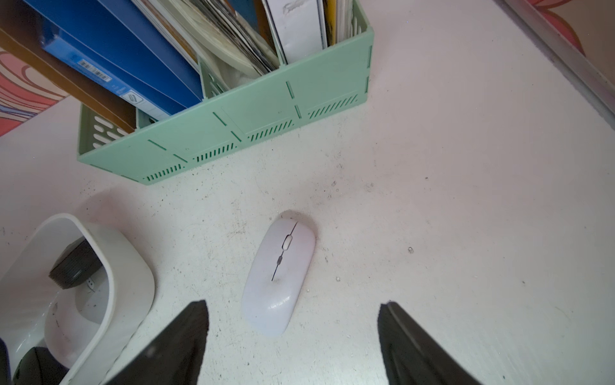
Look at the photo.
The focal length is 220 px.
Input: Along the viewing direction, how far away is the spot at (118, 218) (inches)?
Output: 12.6 in
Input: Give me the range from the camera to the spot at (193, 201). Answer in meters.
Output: 0.294 m
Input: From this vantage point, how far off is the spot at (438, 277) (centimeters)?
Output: 20.7 cm
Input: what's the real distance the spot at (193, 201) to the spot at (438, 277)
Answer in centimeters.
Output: 29.8 cm
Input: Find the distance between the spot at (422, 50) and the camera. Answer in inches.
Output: 10.5 in
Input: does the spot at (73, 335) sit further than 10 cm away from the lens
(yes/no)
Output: Yes
